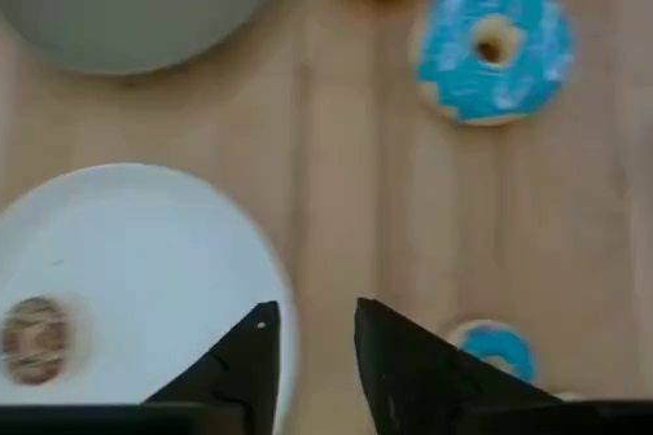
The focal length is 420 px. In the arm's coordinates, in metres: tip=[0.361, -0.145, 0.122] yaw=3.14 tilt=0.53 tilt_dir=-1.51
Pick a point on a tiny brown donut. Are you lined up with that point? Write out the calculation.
Tiny brown donut: at (36, 339)
Spot straight below the gripper: (302, 312)
Error right in the image ≈ -0.146 m
Error up in the image ≈ -0.014 m
Image right, in the arm's axes = (cos(yaw), sin(yaw)) = (cos(3.14), sin(3.14)) = (-1.000, 0.002)
Image up, in the arm's axes = (-sin(yaw), cos(yaw)) = (-0.002, -1.000)
Move = error right · image right + error up · image up = -0.146 · (-1.000, 0.002) + (-0.014) · (-0.002, -1.000) = (0.146, 0.014) m
Target = tip + move = (0.361, -0.145) + (0.146, 0.014) = (0.507, -0.131) m
Distance to move = √(0.146² + 0.014²) = 0.147 m
Lined up (within 0.02 m)? 0.147 ≥ 0.02, so no
